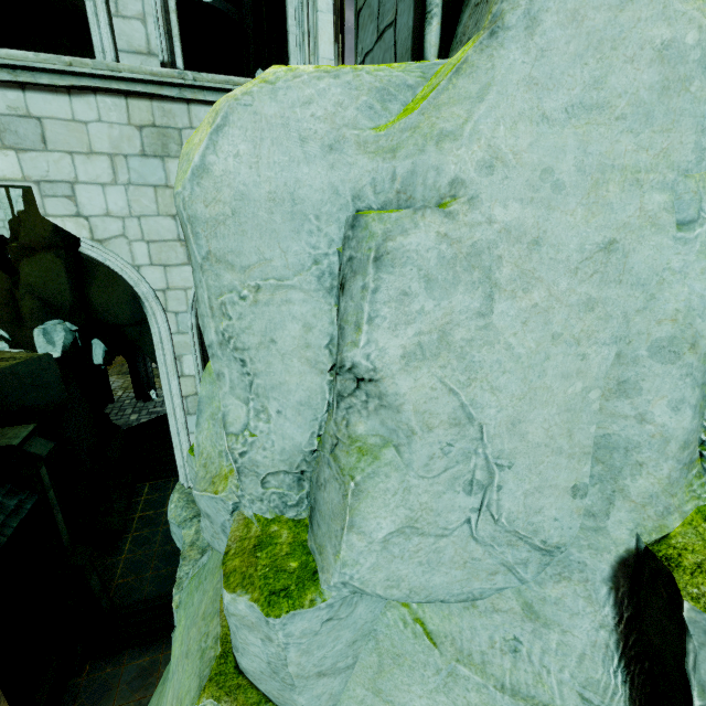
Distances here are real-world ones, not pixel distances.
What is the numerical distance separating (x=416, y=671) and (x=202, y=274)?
288 cm

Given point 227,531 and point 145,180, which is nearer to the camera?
point 227,531

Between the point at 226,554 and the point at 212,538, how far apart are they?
73 cm

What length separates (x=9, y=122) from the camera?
4.94 meters

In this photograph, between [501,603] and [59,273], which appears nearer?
[501,603]

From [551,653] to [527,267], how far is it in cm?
222

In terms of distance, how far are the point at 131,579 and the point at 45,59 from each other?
17.8 meters

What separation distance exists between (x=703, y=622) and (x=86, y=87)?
7.94 m

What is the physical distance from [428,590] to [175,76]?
6996 millimetres

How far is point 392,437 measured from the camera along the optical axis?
1920 millimetres

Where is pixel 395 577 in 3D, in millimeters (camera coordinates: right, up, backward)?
(245, -1293, -2033)

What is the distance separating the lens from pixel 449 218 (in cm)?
164

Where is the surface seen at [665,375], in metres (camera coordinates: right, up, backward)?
(1.52, -0.11, -1.72)

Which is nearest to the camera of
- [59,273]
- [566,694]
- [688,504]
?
[688,504]

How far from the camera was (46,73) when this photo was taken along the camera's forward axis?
4.82m

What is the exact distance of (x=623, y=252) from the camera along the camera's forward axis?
1.68 meters

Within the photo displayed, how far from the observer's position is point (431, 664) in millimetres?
2299

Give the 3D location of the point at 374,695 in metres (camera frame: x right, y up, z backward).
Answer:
(0.15, -2.37, -2.44)

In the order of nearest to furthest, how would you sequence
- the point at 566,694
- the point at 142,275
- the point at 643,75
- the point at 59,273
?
the point at 643,75, the point at 566,694, the point at 142,275, the point at 59,273

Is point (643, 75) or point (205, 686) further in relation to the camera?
point (205, 686)

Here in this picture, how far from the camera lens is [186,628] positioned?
131 inches

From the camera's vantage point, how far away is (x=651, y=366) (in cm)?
173

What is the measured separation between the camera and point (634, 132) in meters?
1.62
